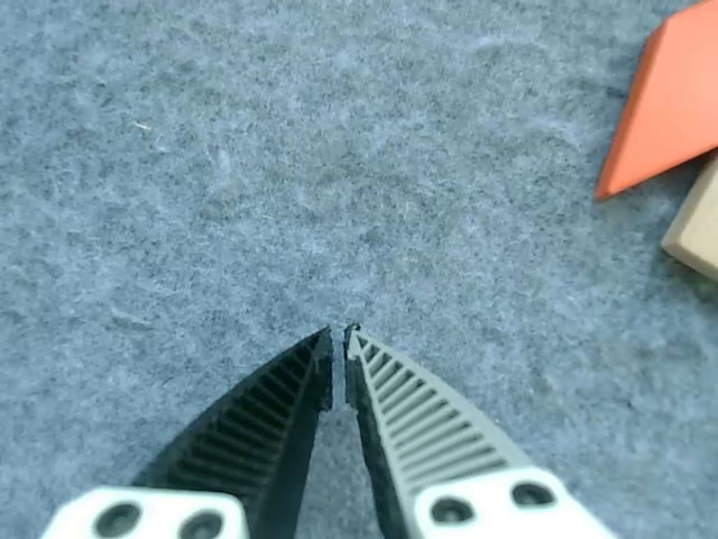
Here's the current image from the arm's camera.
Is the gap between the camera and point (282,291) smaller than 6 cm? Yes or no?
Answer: no
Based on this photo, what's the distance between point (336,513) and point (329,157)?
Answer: The distance is about 9.4 cm.
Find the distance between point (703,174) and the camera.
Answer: Roughly 12.7 cm from the viewpoint.
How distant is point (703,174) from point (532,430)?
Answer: My estimate is 7.8 cm.
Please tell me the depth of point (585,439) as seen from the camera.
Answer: It's 13.0 cm away.
